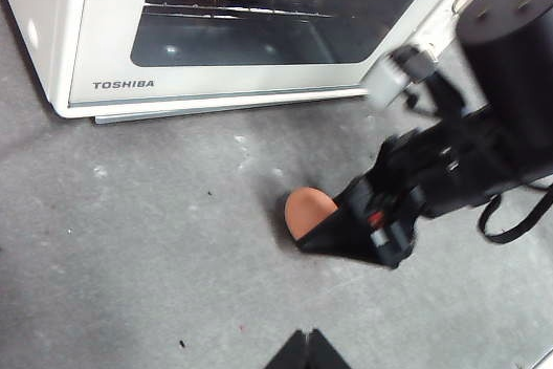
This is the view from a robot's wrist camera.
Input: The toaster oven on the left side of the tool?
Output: Yes
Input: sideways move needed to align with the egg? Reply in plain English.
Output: The side offset from the fingertips to the egg works out to 0.1 cm left.
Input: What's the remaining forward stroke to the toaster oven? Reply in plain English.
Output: The forward distance from the fingertips along the gripper's axis to the toaster oven is 20.0 cm.
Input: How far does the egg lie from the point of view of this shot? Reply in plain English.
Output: The picture puts the egg at a depth of 37.5 cm.
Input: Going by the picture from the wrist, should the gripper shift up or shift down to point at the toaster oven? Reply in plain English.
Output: In my own camera frame, to point at the toaster oven I have to go up.
